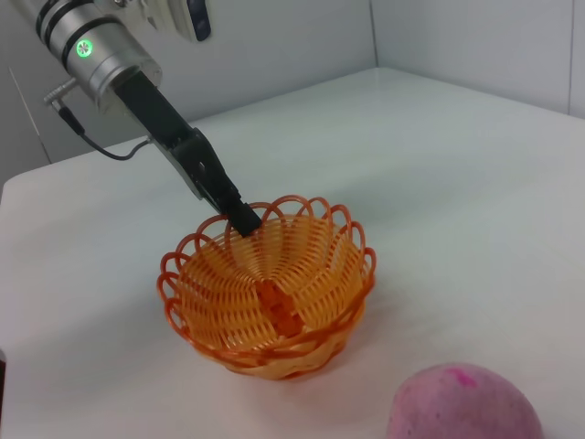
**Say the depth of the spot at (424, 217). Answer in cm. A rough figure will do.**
About 46 cm

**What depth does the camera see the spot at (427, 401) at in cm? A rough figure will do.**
About 23 cm

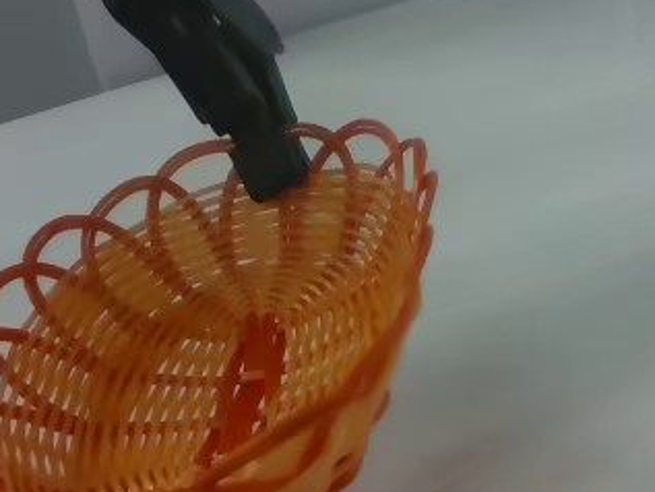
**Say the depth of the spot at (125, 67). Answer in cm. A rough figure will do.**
About 88 cm

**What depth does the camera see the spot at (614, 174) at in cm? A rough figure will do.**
About 55 cm

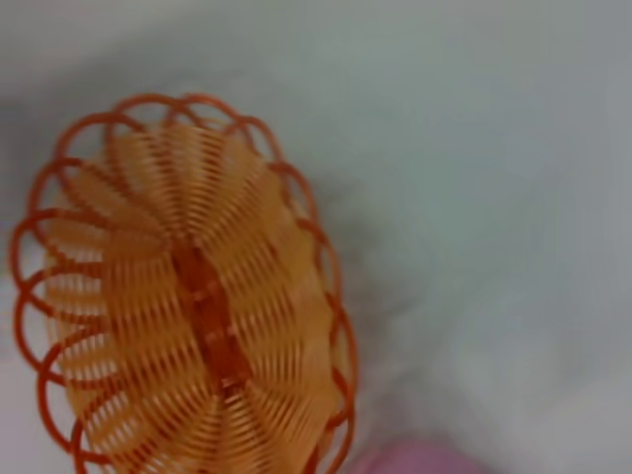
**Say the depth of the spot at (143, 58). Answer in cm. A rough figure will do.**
About 32 cm

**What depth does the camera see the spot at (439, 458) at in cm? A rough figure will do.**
About 21 cm

